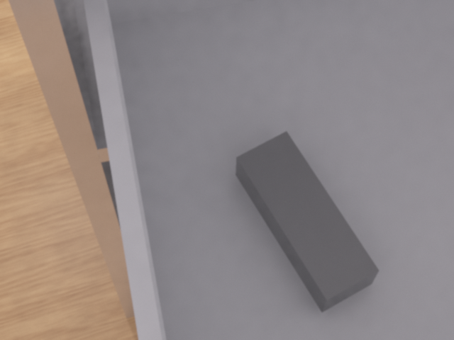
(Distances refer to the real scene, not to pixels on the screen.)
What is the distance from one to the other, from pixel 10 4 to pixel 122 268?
339 mm

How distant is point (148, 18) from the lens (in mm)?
502

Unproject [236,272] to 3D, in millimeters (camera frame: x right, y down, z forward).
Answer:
(5, 49, 446)

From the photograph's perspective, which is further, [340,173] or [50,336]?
[50,336]

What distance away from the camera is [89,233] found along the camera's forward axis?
2.657 ft

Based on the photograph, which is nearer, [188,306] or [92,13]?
[92,13]

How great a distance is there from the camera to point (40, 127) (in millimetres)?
850

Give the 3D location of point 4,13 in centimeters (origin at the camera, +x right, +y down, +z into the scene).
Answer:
(-21.6, -15.2, 89.8)

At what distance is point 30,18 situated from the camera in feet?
1.170

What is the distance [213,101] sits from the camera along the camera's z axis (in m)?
0.483

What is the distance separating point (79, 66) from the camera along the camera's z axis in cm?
44.8

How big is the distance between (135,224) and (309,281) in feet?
0.402

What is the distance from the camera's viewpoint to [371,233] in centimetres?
45.5

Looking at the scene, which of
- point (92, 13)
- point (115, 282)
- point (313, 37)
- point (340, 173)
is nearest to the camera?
point (92, 13)

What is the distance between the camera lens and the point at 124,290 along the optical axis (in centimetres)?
70.7

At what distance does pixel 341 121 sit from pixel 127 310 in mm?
344

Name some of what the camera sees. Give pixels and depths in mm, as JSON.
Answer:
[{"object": "block", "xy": [305, 222], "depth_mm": 433}]

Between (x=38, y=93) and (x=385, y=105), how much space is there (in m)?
0.462
